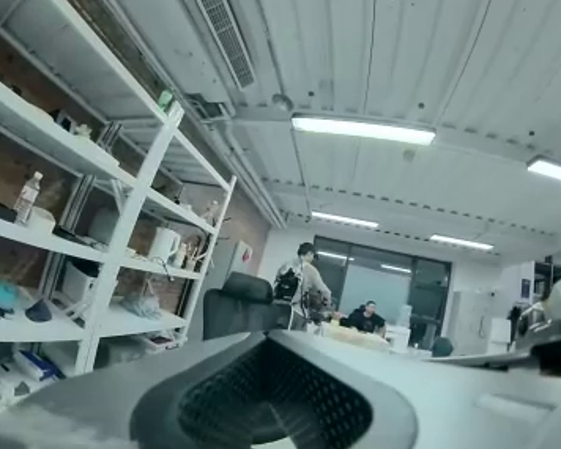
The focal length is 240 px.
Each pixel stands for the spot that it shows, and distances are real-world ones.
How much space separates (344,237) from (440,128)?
364.8 cm

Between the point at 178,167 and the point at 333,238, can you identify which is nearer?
the point at 178,167

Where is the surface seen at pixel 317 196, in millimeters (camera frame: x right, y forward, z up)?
(613, 3881, 462)

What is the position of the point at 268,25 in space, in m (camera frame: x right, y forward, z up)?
(-0.057, 1.421, 1.461)

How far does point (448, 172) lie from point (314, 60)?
2094 mm

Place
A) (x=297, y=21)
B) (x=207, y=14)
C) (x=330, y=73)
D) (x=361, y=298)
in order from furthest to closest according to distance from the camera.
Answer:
(x=361, y=298) → (x=330, y=73) → (x=297, y=21) → (x=207, y=14)

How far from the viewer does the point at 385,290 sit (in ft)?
16.450

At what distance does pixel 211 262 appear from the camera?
247.0 cm

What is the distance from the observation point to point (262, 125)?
7.515 feet

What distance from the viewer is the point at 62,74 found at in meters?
0.879

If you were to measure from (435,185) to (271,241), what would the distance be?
352.8 cm

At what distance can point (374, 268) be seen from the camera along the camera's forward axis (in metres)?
5.194

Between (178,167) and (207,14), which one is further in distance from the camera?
(178,167)

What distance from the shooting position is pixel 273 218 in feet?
16.128

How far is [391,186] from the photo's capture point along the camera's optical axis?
3254 millimetres

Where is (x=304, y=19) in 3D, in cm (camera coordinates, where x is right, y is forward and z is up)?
(20.2, 133.0, 142.2)

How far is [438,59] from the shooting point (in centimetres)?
134.9

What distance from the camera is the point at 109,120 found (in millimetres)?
1317

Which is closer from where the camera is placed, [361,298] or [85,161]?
[85,161]

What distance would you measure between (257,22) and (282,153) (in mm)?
1829

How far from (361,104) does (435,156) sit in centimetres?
112.4

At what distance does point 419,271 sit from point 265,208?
12.294ft

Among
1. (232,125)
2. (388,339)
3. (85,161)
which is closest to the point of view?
(85,161)
